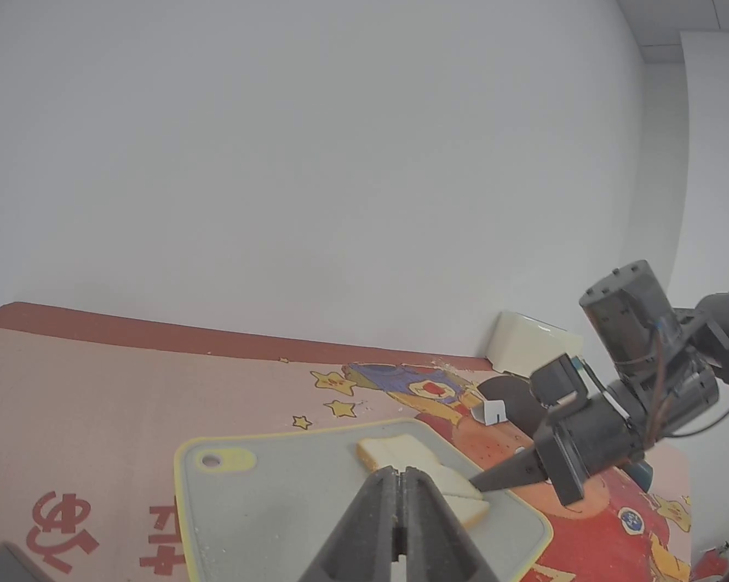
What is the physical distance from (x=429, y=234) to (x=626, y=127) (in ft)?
4.518

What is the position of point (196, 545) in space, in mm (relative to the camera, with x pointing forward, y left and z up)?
(105, 96, -132)

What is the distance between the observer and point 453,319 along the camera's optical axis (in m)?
0.686

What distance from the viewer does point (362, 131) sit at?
49.3 cm

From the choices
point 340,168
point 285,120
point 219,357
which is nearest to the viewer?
point 219,357

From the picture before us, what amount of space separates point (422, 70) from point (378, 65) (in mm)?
102

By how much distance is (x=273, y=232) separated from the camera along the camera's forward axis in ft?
1.506

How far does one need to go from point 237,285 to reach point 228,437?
288 mm

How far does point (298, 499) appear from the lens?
162mm

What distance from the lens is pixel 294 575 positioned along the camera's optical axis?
10.5 centimetres

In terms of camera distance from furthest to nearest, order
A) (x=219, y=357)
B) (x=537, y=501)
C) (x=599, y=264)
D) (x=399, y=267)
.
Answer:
(x=599, y=264) → (x=399, y=267) → (x=219, y=357) → (x=537, y=501)

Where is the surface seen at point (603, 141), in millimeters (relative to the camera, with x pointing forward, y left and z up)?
(870, -942, 649)

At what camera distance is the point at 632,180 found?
1.076m

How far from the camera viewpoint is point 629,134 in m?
0.989

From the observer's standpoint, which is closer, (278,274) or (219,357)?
(219,357)

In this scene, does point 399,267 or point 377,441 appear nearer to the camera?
point 377,441

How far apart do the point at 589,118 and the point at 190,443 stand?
4.554 feet

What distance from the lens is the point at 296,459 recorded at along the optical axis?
0.204m

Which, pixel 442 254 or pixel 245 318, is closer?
pixel 245 318

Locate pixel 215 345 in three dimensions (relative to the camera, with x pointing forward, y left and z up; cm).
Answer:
(38.1, 21.4, -7.3)

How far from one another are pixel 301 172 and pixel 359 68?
0.232m

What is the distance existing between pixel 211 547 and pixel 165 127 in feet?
1.641

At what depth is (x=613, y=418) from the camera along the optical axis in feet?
0.456
